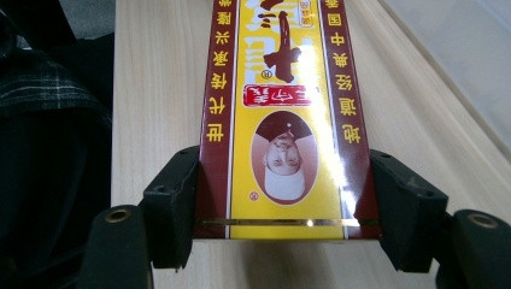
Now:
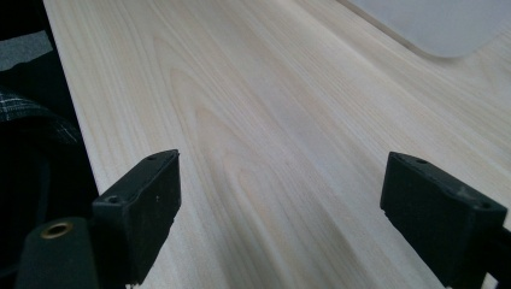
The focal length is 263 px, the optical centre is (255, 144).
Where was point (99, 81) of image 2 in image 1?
[142, 102]
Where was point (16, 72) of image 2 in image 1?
[80, 49]
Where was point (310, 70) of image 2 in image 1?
hidden
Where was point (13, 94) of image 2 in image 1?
[69, 80]
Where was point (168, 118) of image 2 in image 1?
hidden
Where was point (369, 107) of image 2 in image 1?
hidden
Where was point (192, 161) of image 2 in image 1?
hidden
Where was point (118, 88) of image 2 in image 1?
[158, 117]
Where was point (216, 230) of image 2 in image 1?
out of view
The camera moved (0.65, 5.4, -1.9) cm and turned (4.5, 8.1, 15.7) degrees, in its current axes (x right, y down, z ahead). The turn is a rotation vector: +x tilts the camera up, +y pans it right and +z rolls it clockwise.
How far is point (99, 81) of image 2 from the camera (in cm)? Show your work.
In image 1: (142, 102)
Lens distortion: small
With the camera's turn undone = (142, 102) rotated by (-4.5, -8.1, -15.7) degrees = (91, 160)
Disparity in y = 160 − 81 = 79 px
Pixels from centre = 160 − 144 = 16 px
Depth = (focal length × move down − pixels from centre × move ahead) / disparity = (263 × 5.4 − 16 × (-1.9)) / 79 = (1420.2 − (-30.4)) / 79 = 1450.6 / 79 = 18.4 cm
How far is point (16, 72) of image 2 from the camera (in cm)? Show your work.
In image 1: (80, 49)
Lens distortion: small
With the camera's turn undone = (80, 49) rotated by (-4.5, -8.1, -15.7) degrees = (6, 122)
Disparity in y = 122 − 72 = 50 px
Pixels from centre = 122 − 144 = -22 px
Depth = (focal length × move down − pixels from centre × move ahead) / disparity = (263 × 5.4 − (-22) × (-1.9)) / 50 = (1420.2 − 41.8) / 50 = 1378.4 / 50 = 27.6 cm
